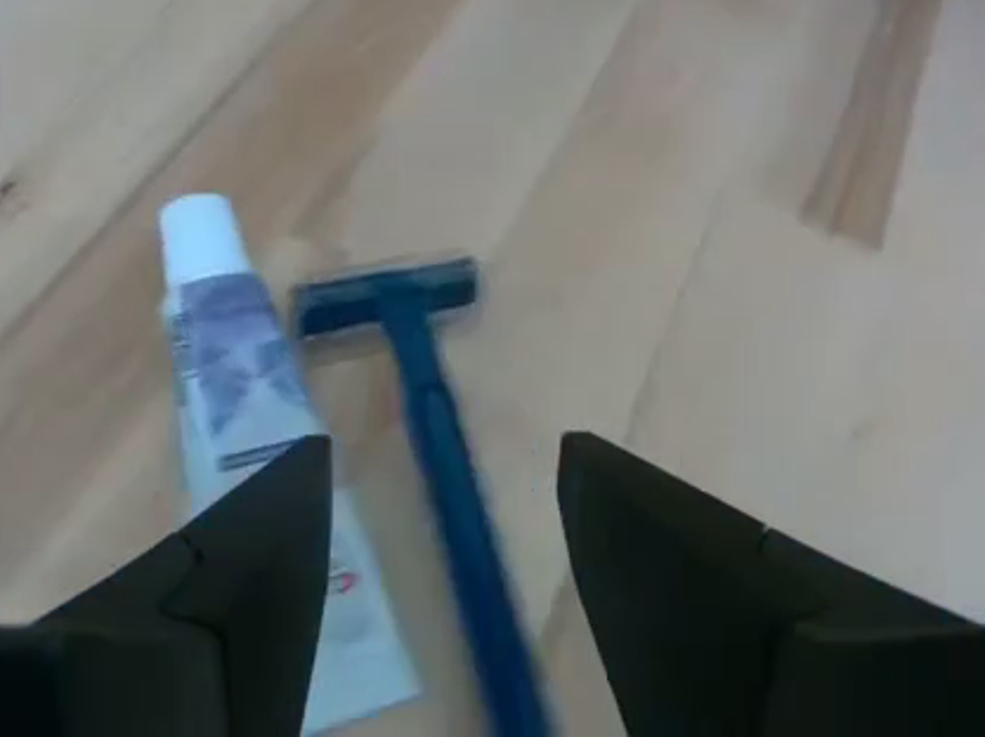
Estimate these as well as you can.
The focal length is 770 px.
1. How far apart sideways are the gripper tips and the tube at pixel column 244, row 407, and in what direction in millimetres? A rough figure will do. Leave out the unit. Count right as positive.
-36
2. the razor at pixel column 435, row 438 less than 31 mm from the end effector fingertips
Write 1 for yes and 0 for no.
0
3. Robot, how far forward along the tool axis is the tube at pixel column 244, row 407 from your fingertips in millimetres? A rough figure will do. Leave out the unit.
29
